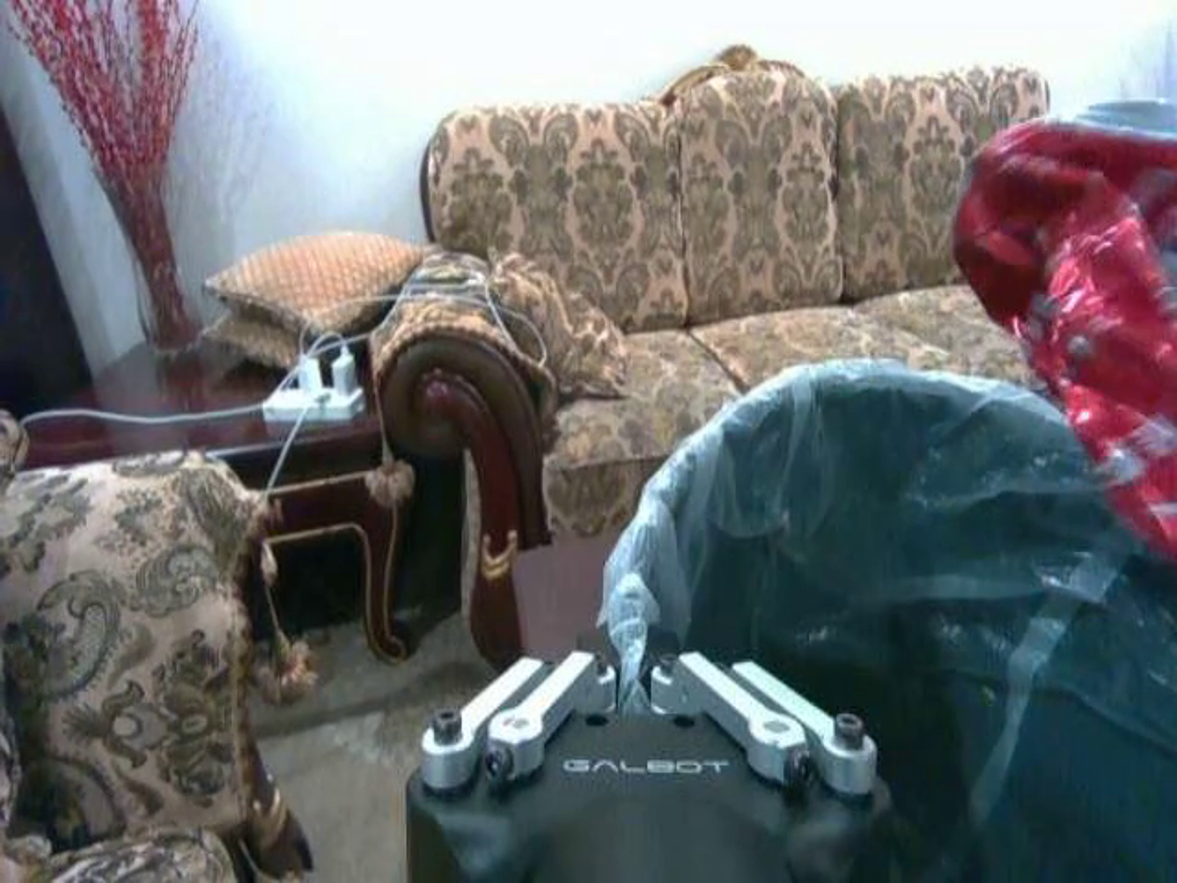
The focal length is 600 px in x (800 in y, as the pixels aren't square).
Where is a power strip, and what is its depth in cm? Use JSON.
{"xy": [313, 403], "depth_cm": 132.3}
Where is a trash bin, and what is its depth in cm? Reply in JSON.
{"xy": [892, 534], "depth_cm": 24.9}
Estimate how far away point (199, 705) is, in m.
0.720
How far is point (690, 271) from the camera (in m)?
1.878
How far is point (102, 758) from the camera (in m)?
0.683
